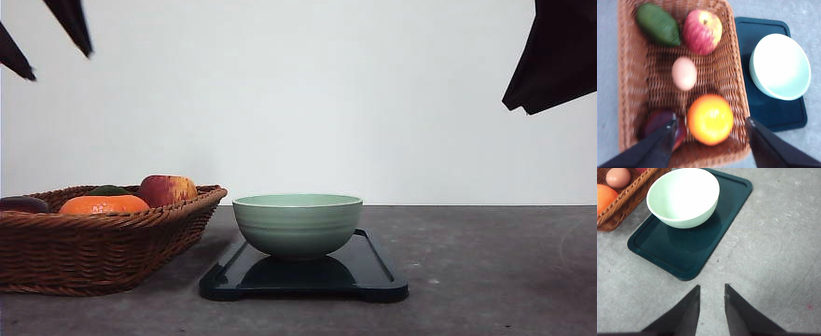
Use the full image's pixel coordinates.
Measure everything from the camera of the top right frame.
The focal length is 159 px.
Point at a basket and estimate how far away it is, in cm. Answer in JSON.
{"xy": [735, 75], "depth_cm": 29.1}
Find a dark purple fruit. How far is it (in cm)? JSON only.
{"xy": [654, 124], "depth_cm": 22.3}
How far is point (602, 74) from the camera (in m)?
0.277
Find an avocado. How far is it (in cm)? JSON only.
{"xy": [658, 23], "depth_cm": 25.9}
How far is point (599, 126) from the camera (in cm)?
25.9
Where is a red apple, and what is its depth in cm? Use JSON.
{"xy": [702, 31], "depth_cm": 26.1}
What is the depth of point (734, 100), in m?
0.288
